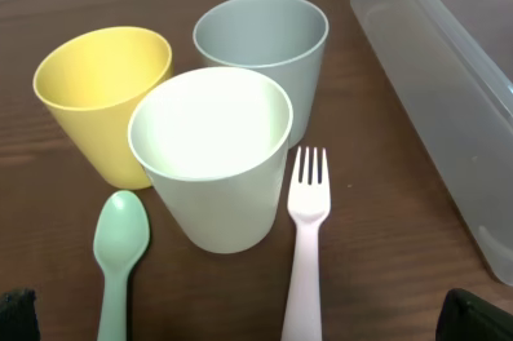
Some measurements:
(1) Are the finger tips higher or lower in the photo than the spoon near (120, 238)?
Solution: lower
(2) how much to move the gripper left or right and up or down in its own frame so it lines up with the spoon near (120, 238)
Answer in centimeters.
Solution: 6.5 cm to the left, 7.7 cm down
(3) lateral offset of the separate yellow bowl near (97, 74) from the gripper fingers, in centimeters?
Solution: 8.6 cm to the left
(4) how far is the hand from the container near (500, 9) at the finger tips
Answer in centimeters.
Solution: around 40.4 cm
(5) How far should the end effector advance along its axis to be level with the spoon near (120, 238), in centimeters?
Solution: around 13.3 cm
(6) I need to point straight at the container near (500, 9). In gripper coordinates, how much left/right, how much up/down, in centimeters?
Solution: 24.0 cm to the right, 3.2 cm up
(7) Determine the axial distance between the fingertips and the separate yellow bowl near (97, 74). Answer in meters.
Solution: around 0.196 m
